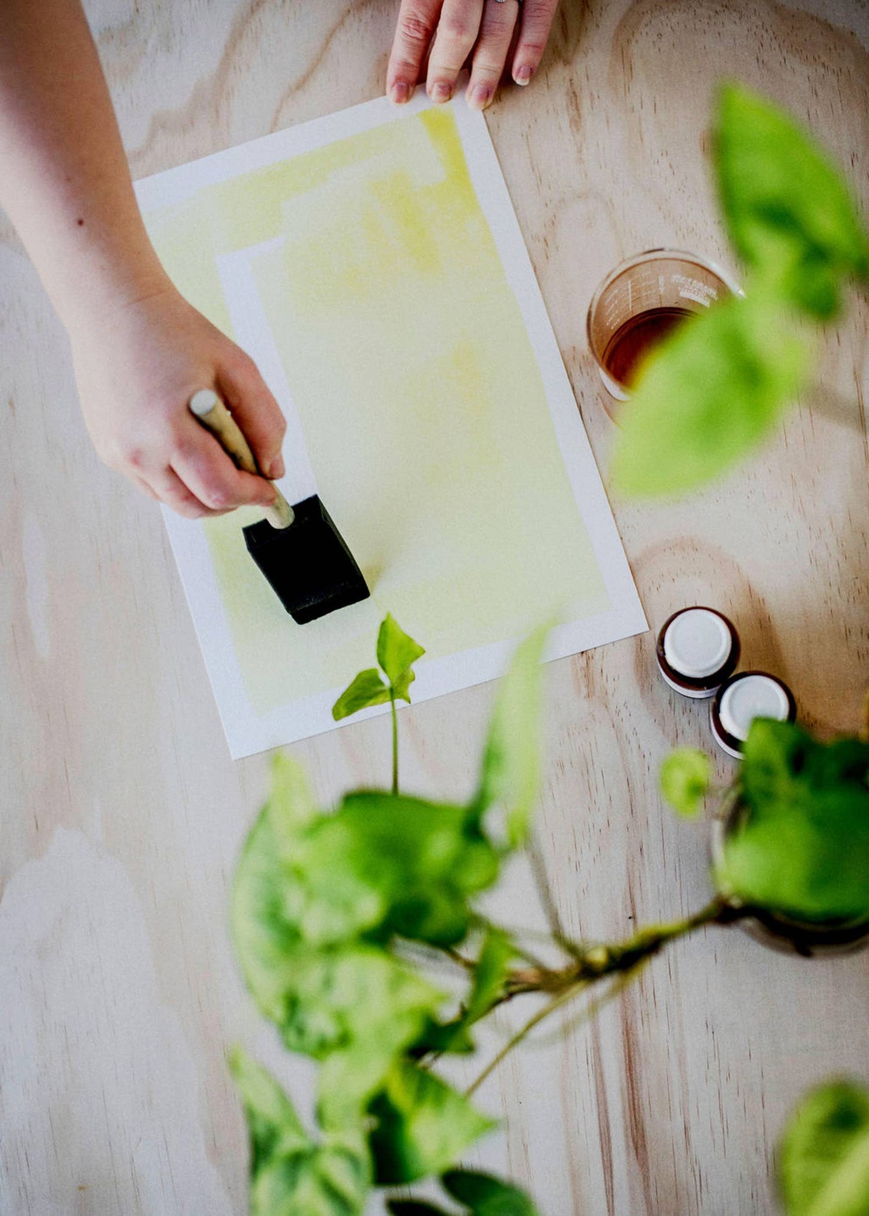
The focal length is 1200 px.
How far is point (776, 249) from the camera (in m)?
0.302
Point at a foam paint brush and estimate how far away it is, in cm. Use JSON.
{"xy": [290, 533], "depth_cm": 57.4}
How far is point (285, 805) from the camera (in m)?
0.372
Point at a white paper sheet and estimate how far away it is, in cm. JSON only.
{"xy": [312, 469], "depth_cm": 61.7}
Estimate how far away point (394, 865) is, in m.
0.345
